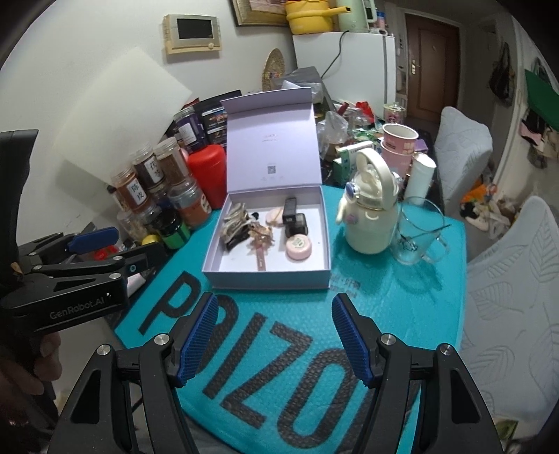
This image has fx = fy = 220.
[request] Now find how far the box at pixel (272, 145) is from the round pink compact at pixel (299, 248).
(1) 41.1 in
(2) 25.6 in
(3) 10.0 in
(4) 16.0 in
[reply] (3) 10.0 in
[request] What would you say the width of the round pink compact at pixel (299, 248) is?
(1) 0.8 in
(2) 0.5 in
(3) 1.2 in
(4) 1.9 in
[reply] (4) 1.9 in
[request] distance from camera to the box at pixel (272, 145)?
(1) 8.8 in
(2) 18.7 in
[reply] (2) 18.7 in
[request] How far away does the round pink compact at pixel (299, 248) sit from the point where this was shot?
(1) 44.1 in
(2) 15.7 in
(3) 26.4 in
(4) 73.9 in
[reply] (2) 15.7 in
